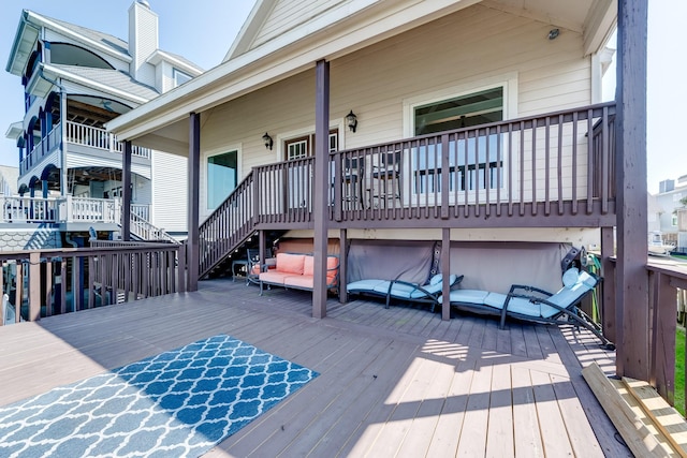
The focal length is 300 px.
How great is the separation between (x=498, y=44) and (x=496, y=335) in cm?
439

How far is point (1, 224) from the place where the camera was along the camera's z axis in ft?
30.1

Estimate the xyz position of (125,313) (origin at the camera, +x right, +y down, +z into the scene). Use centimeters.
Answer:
(-311, 121, 422)

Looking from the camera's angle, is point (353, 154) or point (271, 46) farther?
point (353, 154)

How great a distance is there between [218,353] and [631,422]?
3.16m

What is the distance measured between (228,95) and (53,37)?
1329 centimetres

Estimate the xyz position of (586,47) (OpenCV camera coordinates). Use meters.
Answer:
(3.30, -2.47, 4.03)

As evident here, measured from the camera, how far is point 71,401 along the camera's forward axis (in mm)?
2088

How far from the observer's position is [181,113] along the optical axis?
18.5 ft

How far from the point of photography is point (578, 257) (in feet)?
13.8

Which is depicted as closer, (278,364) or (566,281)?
(278,364)

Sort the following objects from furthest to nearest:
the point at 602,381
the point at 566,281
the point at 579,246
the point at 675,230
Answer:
the point at 675,230
the point at 579,246
the point at 566,281
the point at 602,381

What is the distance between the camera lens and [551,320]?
3.31m

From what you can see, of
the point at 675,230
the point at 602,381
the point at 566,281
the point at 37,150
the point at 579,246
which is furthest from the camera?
the point at 675,230

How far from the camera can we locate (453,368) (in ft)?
8.48

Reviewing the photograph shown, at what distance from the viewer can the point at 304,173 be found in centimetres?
523

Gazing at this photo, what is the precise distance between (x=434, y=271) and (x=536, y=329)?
1592mm

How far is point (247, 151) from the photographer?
7.77 m

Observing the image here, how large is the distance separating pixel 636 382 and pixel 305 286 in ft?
12.3

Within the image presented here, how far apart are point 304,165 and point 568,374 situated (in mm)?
4465

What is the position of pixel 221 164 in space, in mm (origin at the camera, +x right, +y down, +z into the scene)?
(-3491, -1846, 8492)

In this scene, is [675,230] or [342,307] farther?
[675,230]

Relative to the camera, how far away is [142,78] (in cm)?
1494
